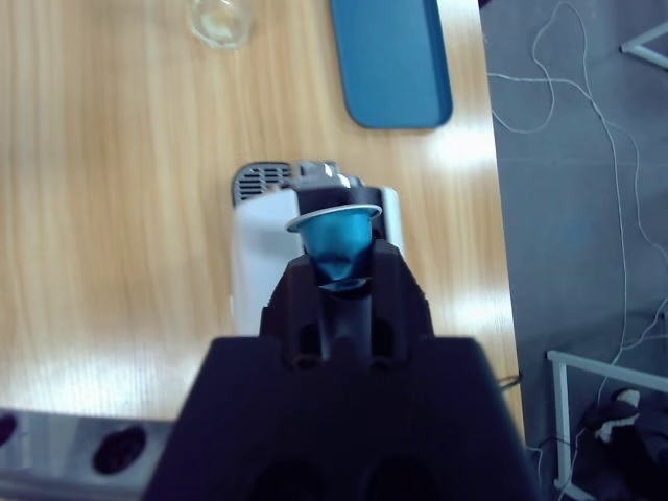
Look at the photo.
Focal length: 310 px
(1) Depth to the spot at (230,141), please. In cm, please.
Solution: Approximately 34.3 centimetres
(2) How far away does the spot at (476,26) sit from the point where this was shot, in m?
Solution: Approximately 0.479 metres
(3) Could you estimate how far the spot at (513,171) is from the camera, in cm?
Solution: Approximately 156.3 centimetres
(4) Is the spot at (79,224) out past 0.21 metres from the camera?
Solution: Yes
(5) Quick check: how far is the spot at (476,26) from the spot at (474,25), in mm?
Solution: Approximately 4 millimetres
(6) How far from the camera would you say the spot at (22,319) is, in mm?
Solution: Approximately 272 millimetres
